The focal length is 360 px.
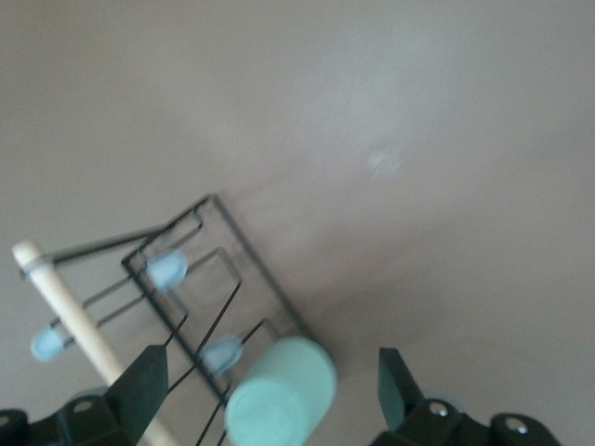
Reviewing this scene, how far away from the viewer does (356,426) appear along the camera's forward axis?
1.282ft

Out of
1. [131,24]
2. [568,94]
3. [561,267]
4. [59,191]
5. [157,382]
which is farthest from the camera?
[59,191]

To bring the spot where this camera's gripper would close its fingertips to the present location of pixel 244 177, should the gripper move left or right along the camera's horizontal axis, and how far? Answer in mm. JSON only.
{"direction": "left", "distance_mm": 47}

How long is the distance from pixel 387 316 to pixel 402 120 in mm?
197

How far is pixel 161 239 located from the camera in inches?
15.52

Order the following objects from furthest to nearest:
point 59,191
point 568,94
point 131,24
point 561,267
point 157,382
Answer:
point 59,191
point 131,24
point 561,267
point 568,94
point 157,382

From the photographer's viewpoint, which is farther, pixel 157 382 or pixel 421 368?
pixel 421 368

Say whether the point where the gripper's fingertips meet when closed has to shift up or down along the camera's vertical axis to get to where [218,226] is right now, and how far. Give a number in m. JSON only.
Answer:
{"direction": "up", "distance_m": 0.058}

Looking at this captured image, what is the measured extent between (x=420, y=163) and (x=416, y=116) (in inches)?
1.73

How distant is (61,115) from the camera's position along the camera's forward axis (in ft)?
1.287

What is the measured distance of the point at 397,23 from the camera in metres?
0.331

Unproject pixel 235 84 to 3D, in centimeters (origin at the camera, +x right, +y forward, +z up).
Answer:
(-6.5, 36.1, 14.1)

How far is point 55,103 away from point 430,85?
0.395 metres

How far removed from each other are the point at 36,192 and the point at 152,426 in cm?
32.3

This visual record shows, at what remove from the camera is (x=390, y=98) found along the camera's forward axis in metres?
0.342

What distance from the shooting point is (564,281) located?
341mm

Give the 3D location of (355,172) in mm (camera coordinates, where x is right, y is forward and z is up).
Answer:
(55, 356, 51)

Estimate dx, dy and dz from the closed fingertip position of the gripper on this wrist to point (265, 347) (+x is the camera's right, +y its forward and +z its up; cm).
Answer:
(-2.7, 23.0, -7.5)

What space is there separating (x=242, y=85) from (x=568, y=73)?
300 mm

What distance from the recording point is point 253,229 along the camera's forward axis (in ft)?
1.243

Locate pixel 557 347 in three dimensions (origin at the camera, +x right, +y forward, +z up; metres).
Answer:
(0.253, 0.350, -0.121)

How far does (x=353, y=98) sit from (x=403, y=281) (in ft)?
0.616

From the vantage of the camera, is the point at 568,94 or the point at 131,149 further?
the point at 131,149

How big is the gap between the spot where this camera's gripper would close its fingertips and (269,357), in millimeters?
129

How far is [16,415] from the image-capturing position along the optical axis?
10.3cm

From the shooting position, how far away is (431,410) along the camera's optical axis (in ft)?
0.340

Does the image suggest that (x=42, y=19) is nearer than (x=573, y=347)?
No
